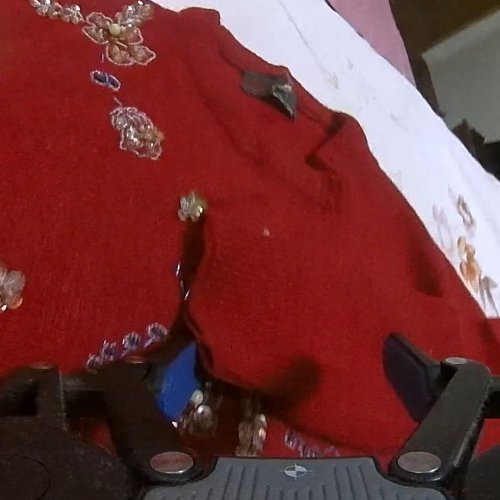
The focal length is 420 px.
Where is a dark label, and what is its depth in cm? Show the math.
Location: (264, 87)
Endpoints: (243, 71), (297, 102)
Apparent size = sqrt((297 - 243)**2 + (102 - 71)**2) = 62 px
Actual size ~ 3.5 cm
Distance = focal length * actual size / apparent size = 420 * 3.5 / 62 = 23.7 cm
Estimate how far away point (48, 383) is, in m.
0.078
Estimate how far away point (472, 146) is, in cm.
213.5
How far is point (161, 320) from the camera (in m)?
0.136
